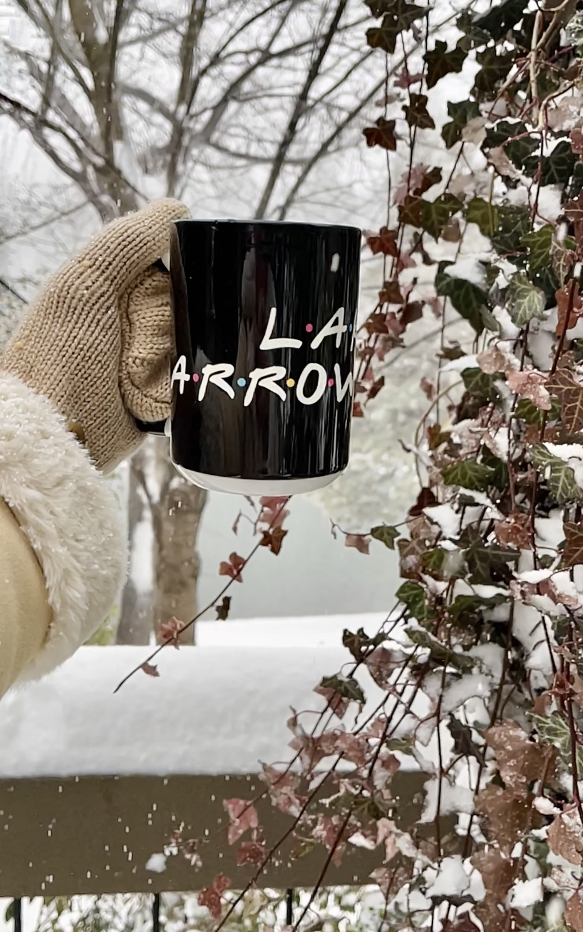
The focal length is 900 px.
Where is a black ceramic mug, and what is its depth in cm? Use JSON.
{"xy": [262, 352], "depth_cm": 39.0}
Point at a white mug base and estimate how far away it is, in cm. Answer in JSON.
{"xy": [257, 484], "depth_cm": 40.2}
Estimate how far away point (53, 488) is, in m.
0.437
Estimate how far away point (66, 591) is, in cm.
43.5
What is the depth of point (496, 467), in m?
0.480
